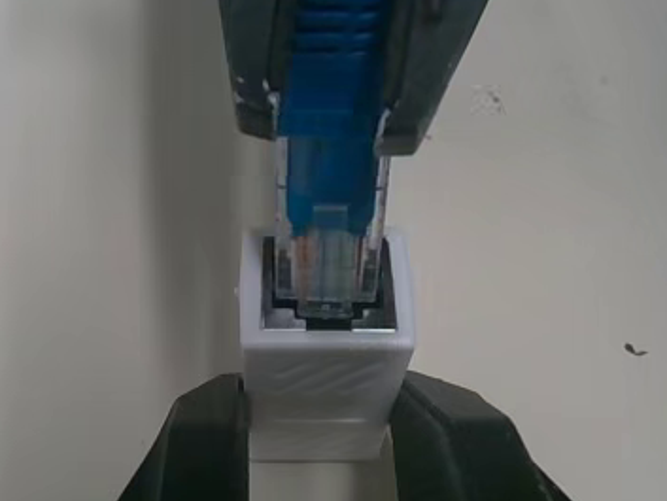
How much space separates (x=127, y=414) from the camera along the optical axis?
109 millimetres

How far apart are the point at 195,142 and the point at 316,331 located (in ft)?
0.217

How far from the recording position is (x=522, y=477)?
0.070 meters

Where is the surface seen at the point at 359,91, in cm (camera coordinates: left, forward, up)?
(-0.2, 6.9, 1.4)

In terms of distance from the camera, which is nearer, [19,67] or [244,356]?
[244,356]

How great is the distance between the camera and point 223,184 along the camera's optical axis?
0.134 meters

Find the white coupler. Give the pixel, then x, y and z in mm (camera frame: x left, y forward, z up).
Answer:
[324, 358], at (1, 84, -12)

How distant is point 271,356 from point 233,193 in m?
0.054

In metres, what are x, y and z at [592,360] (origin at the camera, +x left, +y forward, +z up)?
(-0.041, 0.122, -0.018)

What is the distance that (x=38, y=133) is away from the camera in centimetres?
13.6

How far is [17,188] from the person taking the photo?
0.129m

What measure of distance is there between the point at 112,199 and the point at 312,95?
71 mm

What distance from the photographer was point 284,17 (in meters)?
0.065

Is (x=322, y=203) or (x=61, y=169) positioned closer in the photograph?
(x=322, y=203)

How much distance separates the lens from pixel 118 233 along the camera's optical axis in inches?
4.98

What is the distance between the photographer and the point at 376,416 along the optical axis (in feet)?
0.313

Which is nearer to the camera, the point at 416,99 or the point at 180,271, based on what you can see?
the point at 416,99

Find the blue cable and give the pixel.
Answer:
(327, 157)

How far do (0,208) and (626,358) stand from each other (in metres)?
0.108
